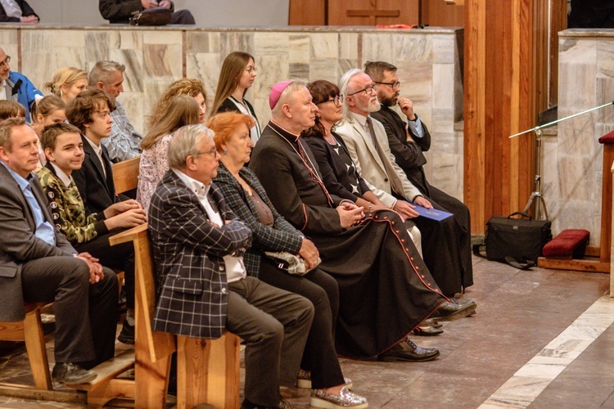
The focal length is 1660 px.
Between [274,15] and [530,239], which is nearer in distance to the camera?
[530,239]

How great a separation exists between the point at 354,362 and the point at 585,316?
182cm

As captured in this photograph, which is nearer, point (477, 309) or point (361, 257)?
point (361, 257)

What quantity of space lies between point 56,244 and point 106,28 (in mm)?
6471

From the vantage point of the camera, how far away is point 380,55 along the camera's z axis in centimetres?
1238

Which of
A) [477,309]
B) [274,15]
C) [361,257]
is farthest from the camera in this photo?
[274,15]

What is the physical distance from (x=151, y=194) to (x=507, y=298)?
2.75 metres

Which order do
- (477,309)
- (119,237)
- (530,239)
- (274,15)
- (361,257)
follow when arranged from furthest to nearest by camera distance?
(274,15)
(530,239)
(477,309)
(361,257)
(119,237)

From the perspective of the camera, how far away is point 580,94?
11.6m

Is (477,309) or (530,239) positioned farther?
(530,239)

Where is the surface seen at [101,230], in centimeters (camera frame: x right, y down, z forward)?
(-97, 12, 786)

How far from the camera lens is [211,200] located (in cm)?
688

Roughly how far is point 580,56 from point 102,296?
5398mm

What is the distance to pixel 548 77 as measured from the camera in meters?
12.5

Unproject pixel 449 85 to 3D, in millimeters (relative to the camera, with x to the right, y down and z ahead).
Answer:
(1041, -868, 12095)

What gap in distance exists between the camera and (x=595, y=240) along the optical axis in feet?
38.3

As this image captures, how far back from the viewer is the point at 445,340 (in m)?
8.67

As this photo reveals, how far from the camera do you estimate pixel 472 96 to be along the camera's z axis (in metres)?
11.9

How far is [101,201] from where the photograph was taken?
829cm

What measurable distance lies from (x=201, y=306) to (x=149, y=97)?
7.24 meters

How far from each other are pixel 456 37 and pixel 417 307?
14.7 feet

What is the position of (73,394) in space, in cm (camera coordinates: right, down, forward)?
(-100, 81, 710)

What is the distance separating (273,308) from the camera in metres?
6.82
